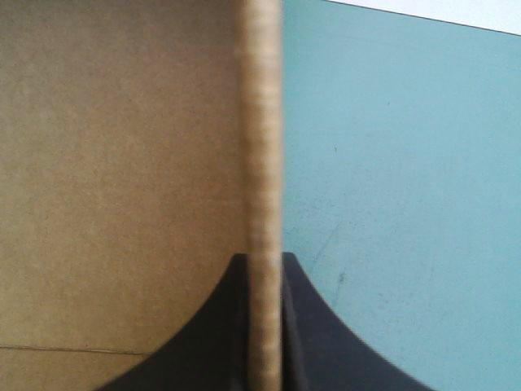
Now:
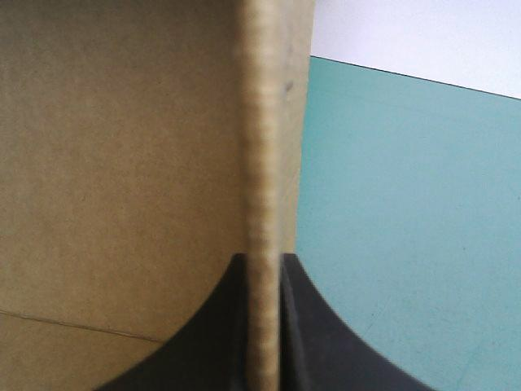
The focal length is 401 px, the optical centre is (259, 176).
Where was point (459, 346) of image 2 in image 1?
[313, 227]
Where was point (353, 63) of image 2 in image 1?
out of view
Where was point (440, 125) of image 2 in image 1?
[317, 43]
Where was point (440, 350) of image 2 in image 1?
[297, 231]
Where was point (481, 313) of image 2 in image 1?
[334, 199]
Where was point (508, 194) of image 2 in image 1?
[369, 99]
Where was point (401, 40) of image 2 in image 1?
out of view
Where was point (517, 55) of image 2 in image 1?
out of view
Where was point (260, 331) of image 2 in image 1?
moved
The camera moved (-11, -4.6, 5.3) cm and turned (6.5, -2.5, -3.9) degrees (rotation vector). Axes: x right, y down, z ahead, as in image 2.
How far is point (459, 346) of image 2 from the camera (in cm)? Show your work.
In image 1: (313, 227)
Lens distortion: small
With the camera's turn undone = (313, 227) rotated by (-6.5, 2.5, 3.9) degrees = (327, 279)
Disparity in x = 327 - 459 = -132 px
Pixels from centre = 327 - 259 = 68 px
Depth = (focal length * move right - pixels from centre * move ahead) / disparity = (401 * (-11) - 68 * 5.3) / (-132) = (-4411 - 360.4) / (-132) = -4771.4 / (-132) = 36.1 cm
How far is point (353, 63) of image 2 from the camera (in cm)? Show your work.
In image 1: out of view, so can't triangulate
Depth ~ 56.5 cm
